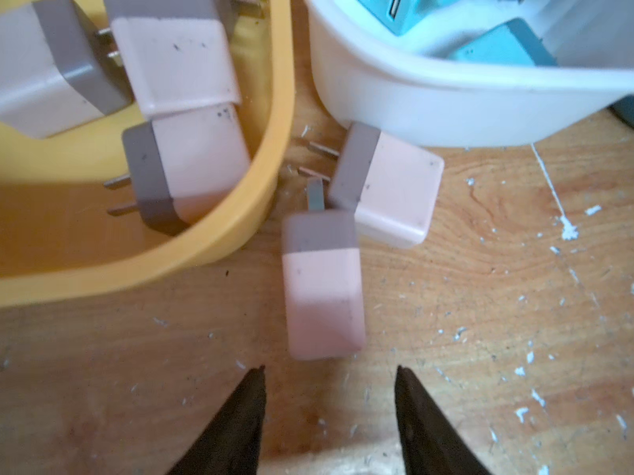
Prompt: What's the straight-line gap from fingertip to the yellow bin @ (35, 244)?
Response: 13.8 cm

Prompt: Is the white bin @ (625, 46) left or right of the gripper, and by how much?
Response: 13.4 cm right

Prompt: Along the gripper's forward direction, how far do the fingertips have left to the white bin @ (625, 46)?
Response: 7.9 cm

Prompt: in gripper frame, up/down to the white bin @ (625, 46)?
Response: 10.3 cm up

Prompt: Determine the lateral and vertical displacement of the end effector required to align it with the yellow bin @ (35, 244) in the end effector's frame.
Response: 12.8 cm left, 2.9 cm up

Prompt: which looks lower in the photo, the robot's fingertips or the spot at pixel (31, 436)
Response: the spot at pixel (31, 436)

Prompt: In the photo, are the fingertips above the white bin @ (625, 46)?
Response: no

